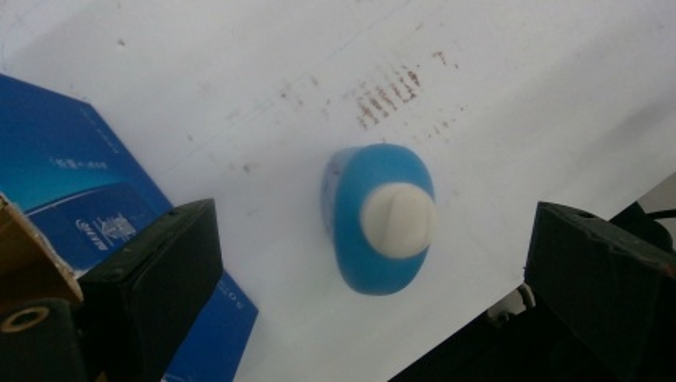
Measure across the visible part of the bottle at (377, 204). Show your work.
True size ≈ 7.9 cm
Endpoints: (370, 145), (389, 293)
Size in pixels = sqrt((389 - 370)^2 + (293 - 145)^2) = 149 px
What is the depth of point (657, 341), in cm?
6.1
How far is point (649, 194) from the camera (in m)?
0.436
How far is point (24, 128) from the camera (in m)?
0.202
